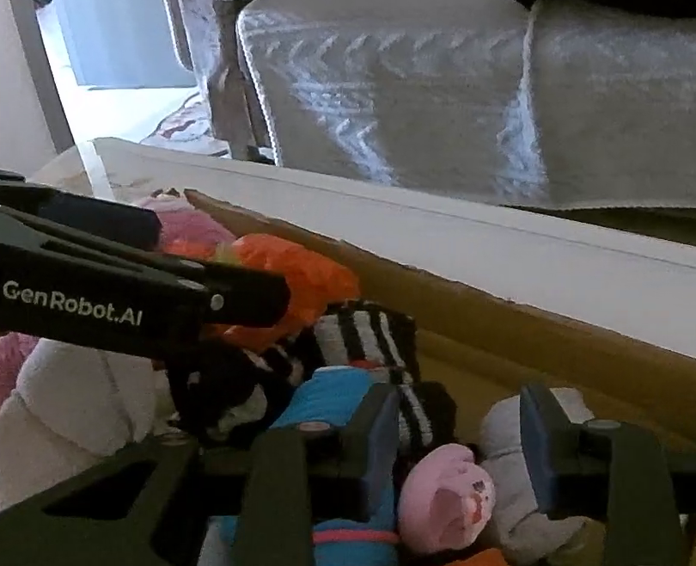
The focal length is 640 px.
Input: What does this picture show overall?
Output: Black gripper parts reach over a box filled with colourful, soft bundled fabric items, with a covered piece of furniture behind it.
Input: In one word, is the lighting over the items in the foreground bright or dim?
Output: Dim
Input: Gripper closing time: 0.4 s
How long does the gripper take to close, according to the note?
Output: The gripper takes 0.4 seconds to close.
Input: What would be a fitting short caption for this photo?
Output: Gripper above colourful fabric bundles
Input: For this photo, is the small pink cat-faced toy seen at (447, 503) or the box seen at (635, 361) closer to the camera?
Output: The small pink cat-faced toy is closer to the camera.
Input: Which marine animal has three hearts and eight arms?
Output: The octopus
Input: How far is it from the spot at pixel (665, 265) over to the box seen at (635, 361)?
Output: roughly 12.4 cm
